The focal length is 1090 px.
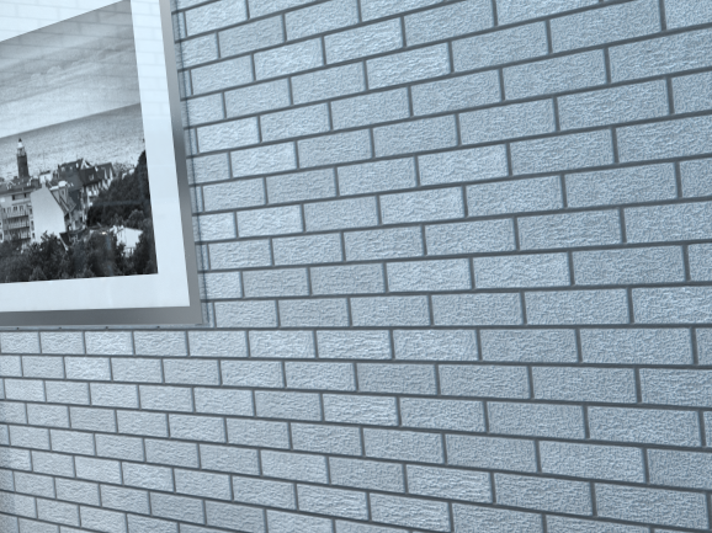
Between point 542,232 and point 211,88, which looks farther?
point 211,88

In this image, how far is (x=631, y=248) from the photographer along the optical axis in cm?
190

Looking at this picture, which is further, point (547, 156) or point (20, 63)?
point (20, 63)

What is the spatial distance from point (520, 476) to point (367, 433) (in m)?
0.41

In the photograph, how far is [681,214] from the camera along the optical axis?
5.99 feet

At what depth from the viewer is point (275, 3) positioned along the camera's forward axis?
97.8 inches

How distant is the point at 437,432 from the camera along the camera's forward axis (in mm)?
2271

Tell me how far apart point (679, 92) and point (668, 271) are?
0.31m

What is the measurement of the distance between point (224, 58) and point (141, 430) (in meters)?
1.05

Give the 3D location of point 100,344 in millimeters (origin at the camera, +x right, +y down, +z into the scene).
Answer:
(-701, 212, 3112)

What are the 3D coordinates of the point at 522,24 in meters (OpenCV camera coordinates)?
(0.31, -0.46, 2.02)

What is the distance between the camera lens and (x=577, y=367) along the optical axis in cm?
201

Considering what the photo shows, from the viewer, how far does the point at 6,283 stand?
340 cm

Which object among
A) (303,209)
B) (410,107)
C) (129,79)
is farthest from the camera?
(129,79)

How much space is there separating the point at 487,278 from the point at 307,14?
0.74 meters

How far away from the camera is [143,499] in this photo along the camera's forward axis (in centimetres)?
304

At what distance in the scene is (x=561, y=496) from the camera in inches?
81.4

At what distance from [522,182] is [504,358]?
1.15 ft

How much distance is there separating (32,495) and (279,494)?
1.14 meters

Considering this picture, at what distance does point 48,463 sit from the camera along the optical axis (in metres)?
3.37

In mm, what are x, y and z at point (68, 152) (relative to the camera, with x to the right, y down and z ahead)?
(-791, -319, 3102)

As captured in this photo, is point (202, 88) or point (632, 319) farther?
point (202, 88)

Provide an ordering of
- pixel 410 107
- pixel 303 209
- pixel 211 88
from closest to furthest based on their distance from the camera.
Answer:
pixel 410 107, pixel 303 209, pixel 211 88
